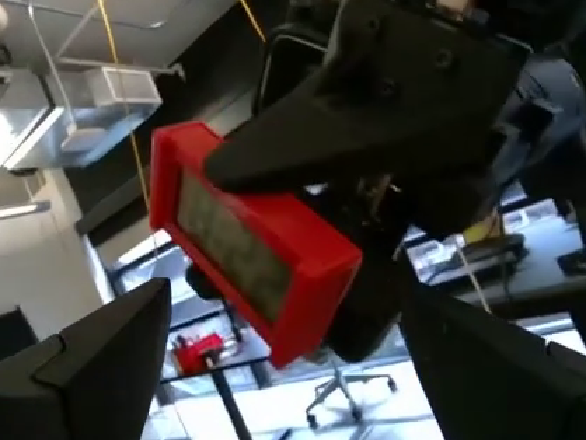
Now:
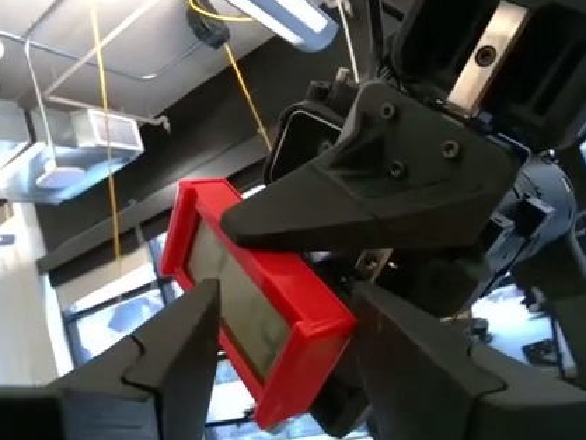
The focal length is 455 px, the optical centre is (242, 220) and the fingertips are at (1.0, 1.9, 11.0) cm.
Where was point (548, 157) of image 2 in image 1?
[557, 52]
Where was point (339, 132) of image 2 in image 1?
[324, 54]
